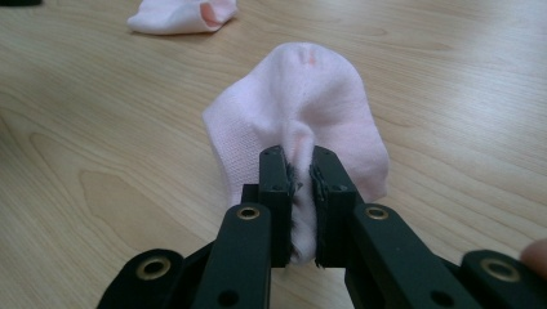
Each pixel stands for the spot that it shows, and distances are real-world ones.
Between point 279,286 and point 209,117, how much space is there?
3.00 inches

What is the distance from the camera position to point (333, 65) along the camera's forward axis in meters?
0.108

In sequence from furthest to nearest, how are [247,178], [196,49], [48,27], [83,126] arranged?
1. [48,27]
2. [196,49]
3. [83,126]
4. [247,178]

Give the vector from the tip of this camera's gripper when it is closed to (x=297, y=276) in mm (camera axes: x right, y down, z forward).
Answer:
(2, 44, 8)

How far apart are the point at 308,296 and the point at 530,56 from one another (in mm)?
225

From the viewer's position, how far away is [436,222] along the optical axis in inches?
5.13

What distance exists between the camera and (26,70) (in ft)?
0.765

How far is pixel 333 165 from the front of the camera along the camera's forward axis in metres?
0.087

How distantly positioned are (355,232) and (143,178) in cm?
12.8

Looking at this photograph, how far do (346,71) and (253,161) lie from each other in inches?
1.94

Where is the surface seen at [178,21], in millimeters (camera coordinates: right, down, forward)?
(-79, -114, 235)

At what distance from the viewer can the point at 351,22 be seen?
24.0cm

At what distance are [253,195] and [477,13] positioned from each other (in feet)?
0.879

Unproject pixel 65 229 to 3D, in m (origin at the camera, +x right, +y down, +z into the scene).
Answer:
(-0.106, 0.038, 0.142)

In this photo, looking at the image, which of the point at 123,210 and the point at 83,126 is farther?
the point at 83,126

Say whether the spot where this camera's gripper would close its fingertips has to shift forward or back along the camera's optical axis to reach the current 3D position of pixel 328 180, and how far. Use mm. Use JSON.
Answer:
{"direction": "back", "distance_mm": 34}

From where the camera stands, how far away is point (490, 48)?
0.204 meters

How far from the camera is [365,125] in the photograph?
4.03 inches

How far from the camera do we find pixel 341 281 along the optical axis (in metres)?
0.118

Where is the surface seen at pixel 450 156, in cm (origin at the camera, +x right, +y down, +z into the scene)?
(9.7, 0.1, 15.1)

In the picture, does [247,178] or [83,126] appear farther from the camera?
[83,126]

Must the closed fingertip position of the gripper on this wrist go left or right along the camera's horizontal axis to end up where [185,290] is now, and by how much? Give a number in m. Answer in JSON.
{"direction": "left", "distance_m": 0.027}

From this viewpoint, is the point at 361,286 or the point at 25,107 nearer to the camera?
the point at 361,286

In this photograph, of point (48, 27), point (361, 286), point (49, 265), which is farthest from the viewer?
point (48, 27)

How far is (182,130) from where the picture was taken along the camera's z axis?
0.178 m

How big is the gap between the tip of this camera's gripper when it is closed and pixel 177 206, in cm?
6.9

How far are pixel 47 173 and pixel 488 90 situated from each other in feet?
0.912
